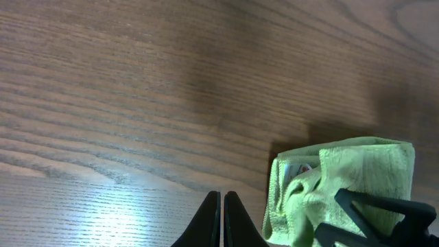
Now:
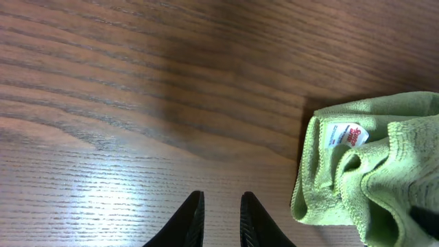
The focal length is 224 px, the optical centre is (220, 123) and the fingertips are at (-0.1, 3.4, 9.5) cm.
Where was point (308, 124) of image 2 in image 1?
[272, 164]
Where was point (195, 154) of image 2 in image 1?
[187, 186]
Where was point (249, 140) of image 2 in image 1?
[229, 176]
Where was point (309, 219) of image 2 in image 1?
[274, 239]
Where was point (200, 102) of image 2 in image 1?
[192, 148]
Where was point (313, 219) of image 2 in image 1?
[277, 239]
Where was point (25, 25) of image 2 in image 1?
[76, 100]
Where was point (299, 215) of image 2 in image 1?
[267, 236]
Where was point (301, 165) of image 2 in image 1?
[268, 195]
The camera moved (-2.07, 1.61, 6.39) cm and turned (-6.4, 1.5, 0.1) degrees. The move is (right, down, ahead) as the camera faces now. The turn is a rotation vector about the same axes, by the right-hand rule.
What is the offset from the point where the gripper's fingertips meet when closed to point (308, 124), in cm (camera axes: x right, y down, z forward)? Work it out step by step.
In image 1: (272, 164)
Lens distortion: small
Corrected for the turn = (272, 164) rotated by (6.4, -1.5, -0.1) degrees = (265, 138)
Disparity in x = 265 - 308 = -43 px
Pixels from centre = 265 - 220 = 45 px
Depth = (focal length × move right - pixels from centre × move ahead) / disparity = (224 × (-2.07) - 45 × 6.39) / (-43) = (-463.68 - 287.55) / (-43) = -751.23 / (-43) = 17.5 cm
Right of the camera = (x - centre x) × depth / focal length = (308 - 220) × 17.5 / 224 = 6.9 cm
Down from the camera = (y - centre y) × depth / focal length = (124 - 123) × 17.5 / 224 = 0.1 cm
Offset = (right, down, depth) - fingertips = (6.9, 0.1, 17.5) - (-0.1, 3.4, 9.5) = (7.0, -3.3, 8.0) cm
Would the fingertips close on that exact spot? no
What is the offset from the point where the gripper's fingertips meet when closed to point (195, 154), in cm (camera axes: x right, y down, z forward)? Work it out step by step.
In image 1: (187, 186)
Lens distortion: small
Corrected for the turn = (187, 186) rotated by (6.4, -1.5, -0.1) degrees = (182, 160)
Disparity in x = 182 - 195 = -13 px
Pixels from centre = 182 - 220 = -38 px
Depth = (focal length × move right - pixels from centre × move ahead) / disparity = (224 × (-2.07) - (-38) × 6.39) / (-13) = (-463.68 - (-242.82)) / (-13) = -220.86 / (-13) = 17.0 cm
Right of the camera = (x - centre x) × depth / focal length = (195 - 220) × 17.0 / 224 = -1.9 cm
Down from the camera = (y - centre y) × depth / focal length = (154 - 123) × 17.0 / 224 = 2.4 cm
Offset = (right, down, depth) - fingertips = (-1.9, 2.4, 17.0) - (-0.1, 3.4, 9.5) = (-1.8, -1.0, 7.5) cm
Would the fingertips close on that exact spot? no
